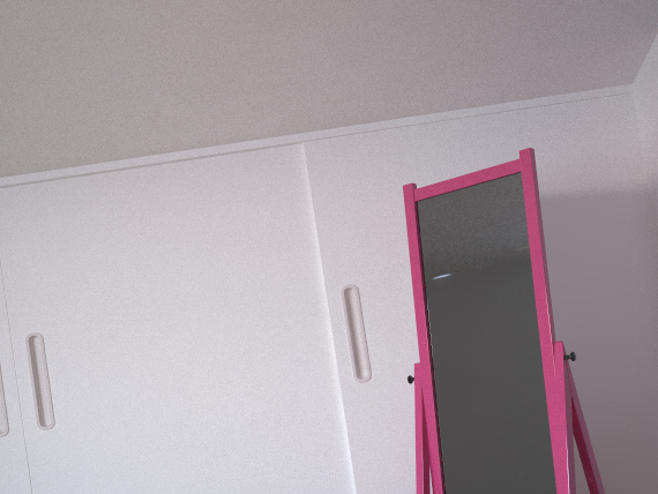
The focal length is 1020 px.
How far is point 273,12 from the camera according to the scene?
2.97 metres

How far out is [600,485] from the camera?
119 inches

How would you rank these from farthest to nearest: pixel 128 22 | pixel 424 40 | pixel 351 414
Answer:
pixel 351 414 > pixel 424 40 > pixel 128 22

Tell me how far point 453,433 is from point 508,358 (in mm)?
315

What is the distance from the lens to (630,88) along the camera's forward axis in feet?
12.1

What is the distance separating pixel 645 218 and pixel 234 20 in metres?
1.64

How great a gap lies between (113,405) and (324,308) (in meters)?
0.82

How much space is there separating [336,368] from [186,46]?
123cm

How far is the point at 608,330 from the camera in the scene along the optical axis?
3.60 metres

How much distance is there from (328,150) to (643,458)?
156cm

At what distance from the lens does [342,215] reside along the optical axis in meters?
3.65

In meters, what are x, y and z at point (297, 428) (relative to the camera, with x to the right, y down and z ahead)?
(-0.11, 0.64, 3.58)

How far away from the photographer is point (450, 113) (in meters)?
3.69

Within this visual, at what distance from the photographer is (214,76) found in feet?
10.6

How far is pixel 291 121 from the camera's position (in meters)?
3.59

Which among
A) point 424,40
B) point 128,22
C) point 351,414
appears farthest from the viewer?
point 351,414

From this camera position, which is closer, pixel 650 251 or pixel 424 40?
pixel 424 40

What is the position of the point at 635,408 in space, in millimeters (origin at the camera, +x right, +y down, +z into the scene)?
(1081, 567, 3565)

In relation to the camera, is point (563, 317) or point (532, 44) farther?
point (563, 317)

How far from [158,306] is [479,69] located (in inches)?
54.1

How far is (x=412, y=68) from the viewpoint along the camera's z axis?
133 inches

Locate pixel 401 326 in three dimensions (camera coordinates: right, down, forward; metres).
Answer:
(0.25, 0.28, 3.60)
